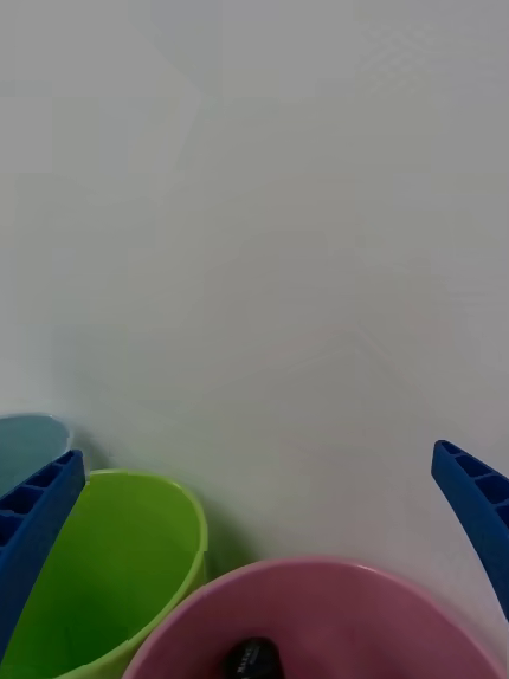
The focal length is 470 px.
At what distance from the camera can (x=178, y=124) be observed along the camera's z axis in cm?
26.1

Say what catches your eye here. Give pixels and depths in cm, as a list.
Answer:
- green bin (108,586): 37.4 cm
- pink bin (332,631): 26.3 cm

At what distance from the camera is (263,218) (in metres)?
0.243

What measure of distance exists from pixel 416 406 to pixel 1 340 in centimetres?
47.7

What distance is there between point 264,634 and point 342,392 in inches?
5.79

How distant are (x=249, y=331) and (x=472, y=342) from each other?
0.124 meters

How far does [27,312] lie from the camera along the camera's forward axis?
463mm

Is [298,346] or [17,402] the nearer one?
[298,346]

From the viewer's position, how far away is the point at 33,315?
45.5 centimetres

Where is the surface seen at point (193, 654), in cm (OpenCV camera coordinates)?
(-3.2, 16.4, 24.3)

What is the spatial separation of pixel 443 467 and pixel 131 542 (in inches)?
11.91

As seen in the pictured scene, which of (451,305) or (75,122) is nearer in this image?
(451,305)

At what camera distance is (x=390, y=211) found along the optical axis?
19.9 centimetres

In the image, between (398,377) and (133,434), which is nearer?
(398,377)

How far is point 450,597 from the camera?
239mm

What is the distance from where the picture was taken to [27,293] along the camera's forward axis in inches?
17.71

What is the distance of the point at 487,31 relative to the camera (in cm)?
15.8

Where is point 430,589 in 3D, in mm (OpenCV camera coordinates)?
(93, 132, 246)
